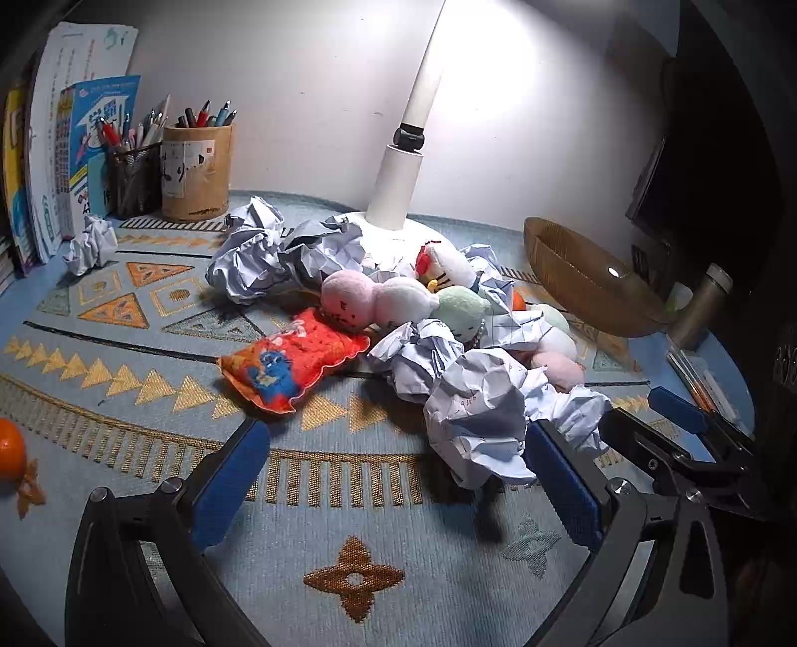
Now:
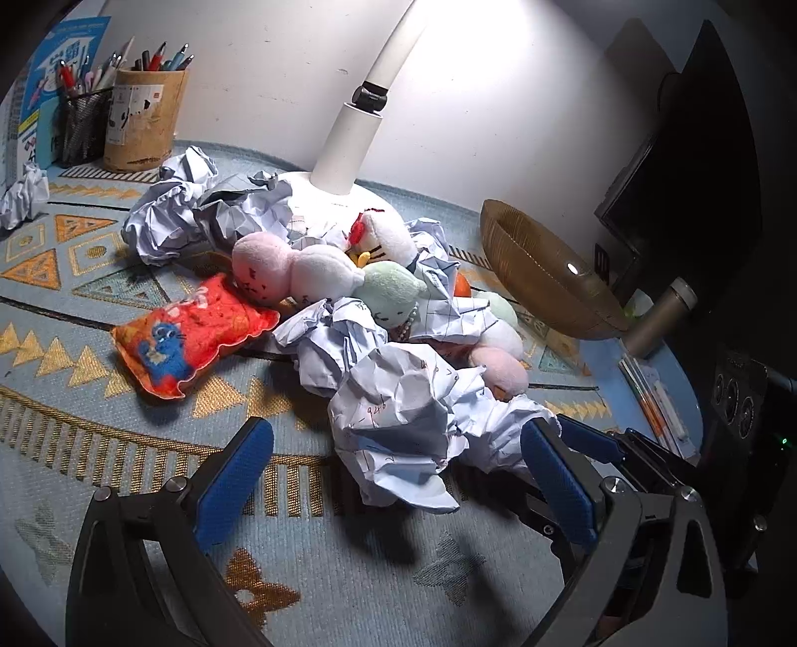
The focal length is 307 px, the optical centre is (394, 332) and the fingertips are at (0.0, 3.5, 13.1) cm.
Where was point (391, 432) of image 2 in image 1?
[481, 419]
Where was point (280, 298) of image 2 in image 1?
[365, 326]
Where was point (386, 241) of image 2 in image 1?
[450, 269]
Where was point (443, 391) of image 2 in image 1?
[518, 383]
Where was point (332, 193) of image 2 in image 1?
[389, 229]
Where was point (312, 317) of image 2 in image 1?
[403, 336]
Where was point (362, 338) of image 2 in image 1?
[446, 350]
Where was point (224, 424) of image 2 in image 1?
[331, 434]
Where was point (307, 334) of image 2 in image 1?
[400, 351]
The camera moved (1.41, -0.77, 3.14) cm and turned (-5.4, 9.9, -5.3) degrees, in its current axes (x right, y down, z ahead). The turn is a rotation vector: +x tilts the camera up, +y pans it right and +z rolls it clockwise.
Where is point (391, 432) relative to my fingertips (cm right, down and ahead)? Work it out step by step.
Match in image 1: (481, 419)
Lens distortion: small
Without the rotation = (481, 419) rotated by (5.4, -9.9, 5.3) degrees = (418, 391)
Parallax in y = 391 - 432 = -41 px
Pixels from centre = 391 - 332 = 59 px
Depth = (focal length * move down - pixels from centre * move ahead) / parallax = (307 * (-0.77) - 59 * 3.14) / (-41) = (-236.39 - 185.26) / (-41) = -421.65 / (-41) = 10.3 cm
Right of the camera = (x - centre x) * depth / focal length = (391 - 394) * 10.3 / 307 = -0.1 cm
Down from the camera = (y - centre y) * depth / focal length = (432 - 332) * 10.3 / 307 = 3.4 cm
Offset = (right, down, depth) - fingertips = (-0.1, 3.4, 10.3) - (0.0, 3.5, 13.1) = (-0.1, -0.1, -2.8) cm
Between the fingers? maybe
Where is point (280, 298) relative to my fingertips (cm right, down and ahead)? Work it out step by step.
Match in image 1: (365, 326)
Lens distortion: too large to triangulate
Depth by eye ~ 16.9 cm
Right of the camera ~ -6.7 cm
Down from the camera ~ -1.9 cm
Offset = (right, down, depth) - fingertips = (-6.7, -1.9, 16.9) - (0.0, 3.5, 13.1) = (-6.7, -5.4, 3.8) cm
Between the fingers? no
